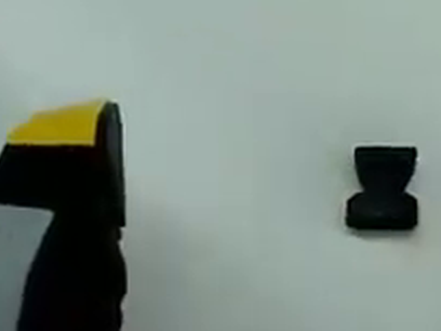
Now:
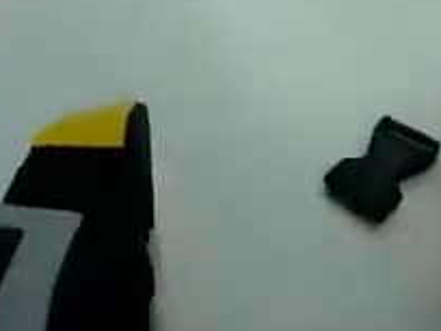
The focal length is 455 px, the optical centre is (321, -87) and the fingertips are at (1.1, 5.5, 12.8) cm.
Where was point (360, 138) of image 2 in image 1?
[346, 176]
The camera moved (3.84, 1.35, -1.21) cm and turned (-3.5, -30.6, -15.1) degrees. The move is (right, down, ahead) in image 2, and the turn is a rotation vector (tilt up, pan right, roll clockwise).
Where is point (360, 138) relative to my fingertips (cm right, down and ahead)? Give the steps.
Match in image 1: (346, 176)
Lens distortion: large, but it has little effect on this depth
Without the rotation = (346, 176) rotated by (3.5, 30.6, 15.1) degrees = (533, 206)
Parallax in x = 533 − 360 = 173 px
Pixels from centre = 533 − 321 = 212 px
Depth = (focal length × move right − pixels from centre × move ahead) / parallax = (455 × 3.84 − 212 × (-1.21)) / 173 = (1747.2 − (-256.52)) / 173 = 2003.72 / 173 = 11.6 cm
Right of the camera ≈ 1.1 cm
Down from the camera ≈ 6.3 cm
From the fingertips = (right, down, depth) − fingertips = (1.1, 6.3, 11.6) − (1.1, 5.5, 12.8) = (0.0, 0.8, -1.2) cm
Is that point where the fingertips would close? yes
